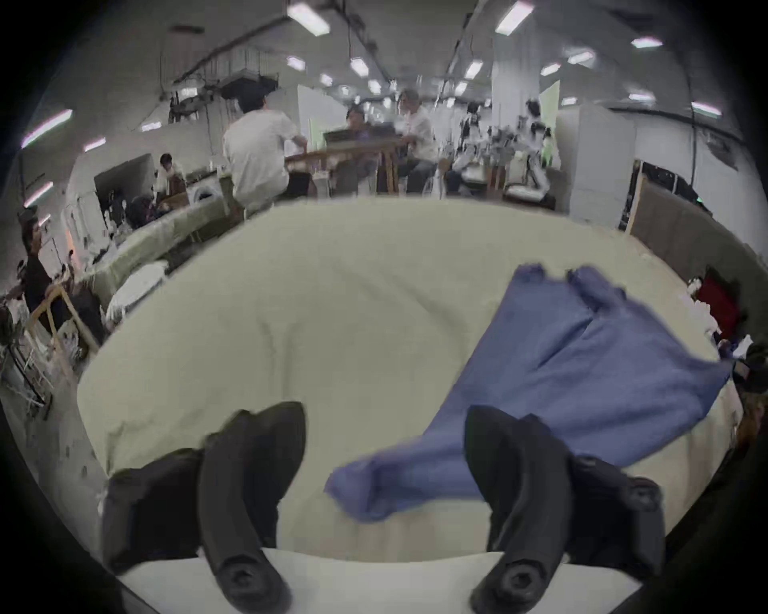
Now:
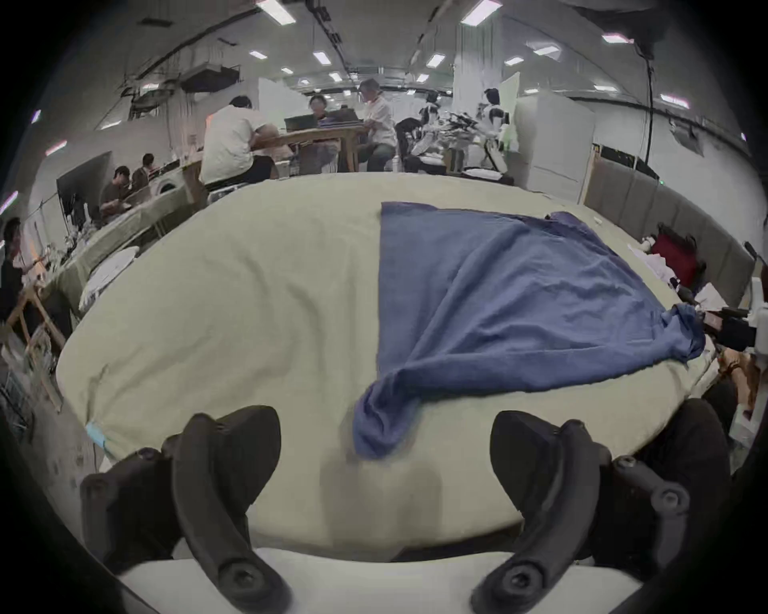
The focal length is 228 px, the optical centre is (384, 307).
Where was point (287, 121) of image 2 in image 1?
[325, 135]
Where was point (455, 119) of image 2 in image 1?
[496, 132]
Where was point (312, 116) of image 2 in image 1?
[349, 131]
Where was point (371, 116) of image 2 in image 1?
[411, 130]
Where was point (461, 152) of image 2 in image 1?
[503, 168]
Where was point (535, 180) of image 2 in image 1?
[577, 200]
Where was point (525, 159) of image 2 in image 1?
[568, 178]
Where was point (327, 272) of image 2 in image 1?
[348, 359]
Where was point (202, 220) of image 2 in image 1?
[231, 246]
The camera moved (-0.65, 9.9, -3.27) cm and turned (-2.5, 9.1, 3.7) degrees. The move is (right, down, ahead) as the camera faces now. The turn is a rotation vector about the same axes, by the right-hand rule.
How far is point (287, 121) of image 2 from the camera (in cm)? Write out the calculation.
Same point in image 1: (325, 135)
Lens distortion: too large to triangulate
Depth ~ 146.6 cm
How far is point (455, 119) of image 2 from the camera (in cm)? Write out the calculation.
Same point in image 1: (496, 132)
Lens distortion: too large to triangulate
Depth ~ 217.8 cm
